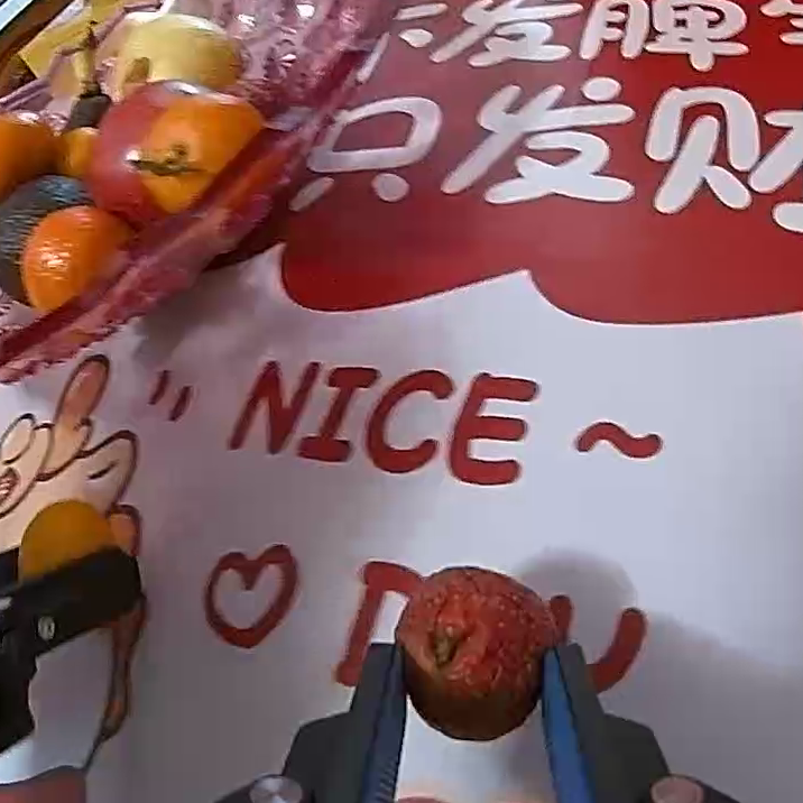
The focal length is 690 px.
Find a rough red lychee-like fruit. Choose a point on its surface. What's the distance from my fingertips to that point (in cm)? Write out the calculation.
Where the fingertips would meet: pixel (478, 674), depth ≈ 12.9 cm
Rough red lychee-like fruit: pixel (473, 653), depth ≈ 11.3 cm
Ahead = object depth − fingertip depth = 11.3 − 12.9 = -1.6 cm
Right of the fingertips ≈ -0.1 cm
Down from the fingertips ≈ -0.8 cm
Distance = √(ahead² + right² + down²) = √((-1.6)² + (-0.1)² + (-0.8)²) = 1.8 cm
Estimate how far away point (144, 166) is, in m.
0.163
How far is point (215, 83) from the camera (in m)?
0.233
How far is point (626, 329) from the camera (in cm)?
18.1
